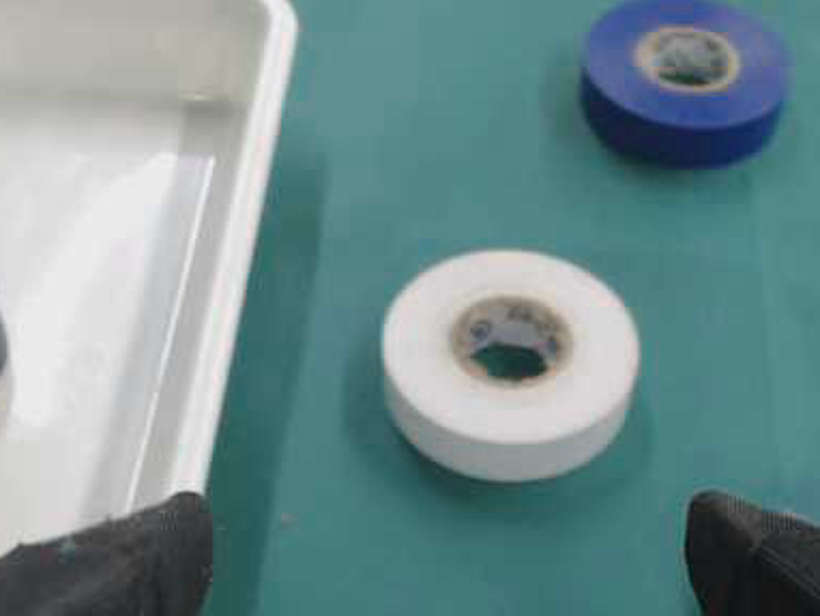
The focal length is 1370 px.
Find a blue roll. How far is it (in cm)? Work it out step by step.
Pixel: (683, 76)
Endpoints: (582, 82), (786, 82)
Apparent span = 786 - 582 = 204 px
Physical span ≈ 7.2 cm
Depth = focal length × physical span / apparent span = 1370 × 7.2 / 204 = 48.4 cm
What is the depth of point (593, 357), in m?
0.401
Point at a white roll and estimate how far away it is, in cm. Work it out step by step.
Pixel: (507, 348)
Endpoints: (385, 367), (638, 367)
Apparent span = 638 - 385 = 253 px
Physical span ≈ 7.4 cm
Depth = focal length × physical span / apparent span = 1370 × 7.4 / 253 = 40.1 cm
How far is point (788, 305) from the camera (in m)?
0.443
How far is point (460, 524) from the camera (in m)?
0.388
